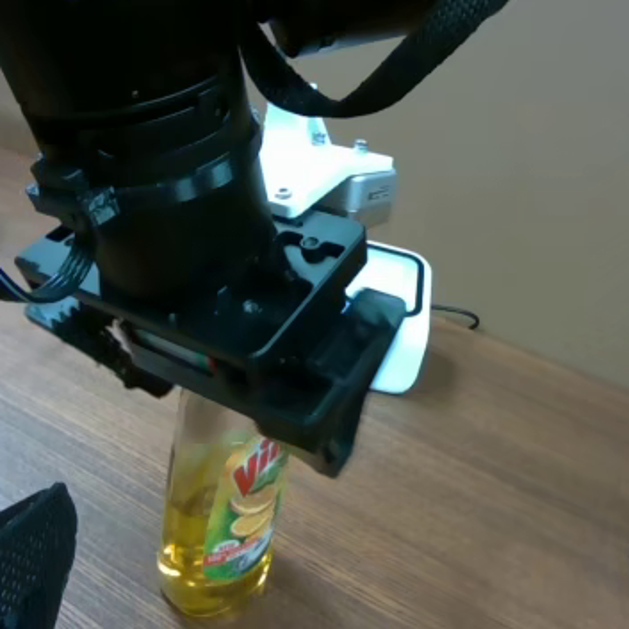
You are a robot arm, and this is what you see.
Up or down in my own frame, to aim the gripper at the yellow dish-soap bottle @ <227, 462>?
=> Down.
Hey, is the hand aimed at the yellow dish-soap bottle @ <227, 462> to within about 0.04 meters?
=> No.
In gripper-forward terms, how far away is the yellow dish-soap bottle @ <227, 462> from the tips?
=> 4.5 inches.
